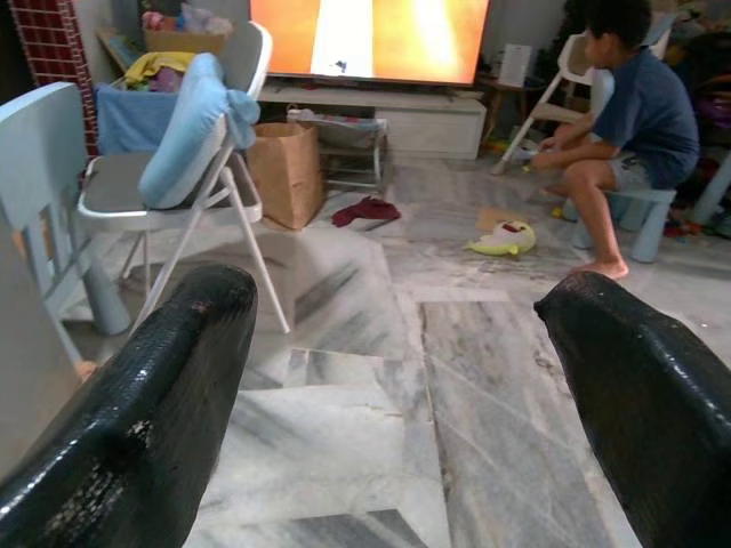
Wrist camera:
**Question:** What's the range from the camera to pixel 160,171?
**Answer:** Approximately 88.3 cm

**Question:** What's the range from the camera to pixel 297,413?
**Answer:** Approximately 103.4 cm

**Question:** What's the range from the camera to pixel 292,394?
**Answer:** Approximately 107.8 cm

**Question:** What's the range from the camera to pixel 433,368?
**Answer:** Approximately 117.5 cm

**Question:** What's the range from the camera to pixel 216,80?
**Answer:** Approximately 93.6 cm

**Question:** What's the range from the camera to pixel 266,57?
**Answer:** Approximately 89.1 cm

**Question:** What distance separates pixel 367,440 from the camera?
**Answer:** Approximately 99.0 cm

